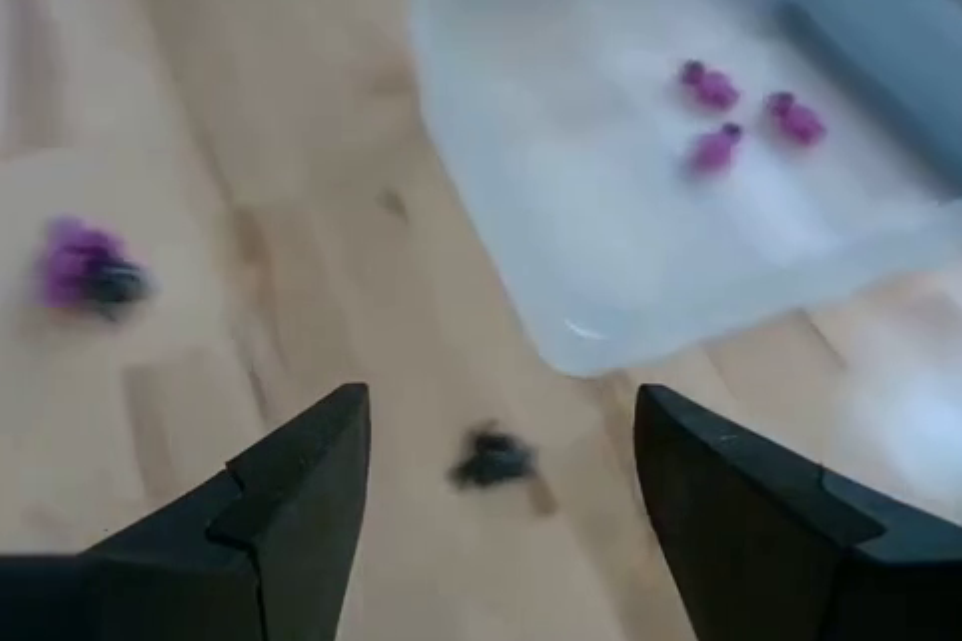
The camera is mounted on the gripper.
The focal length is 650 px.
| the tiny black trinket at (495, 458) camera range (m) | 0.239 |
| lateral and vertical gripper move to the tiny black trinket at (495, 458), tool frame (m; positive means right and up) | (0.006, -0.078) |
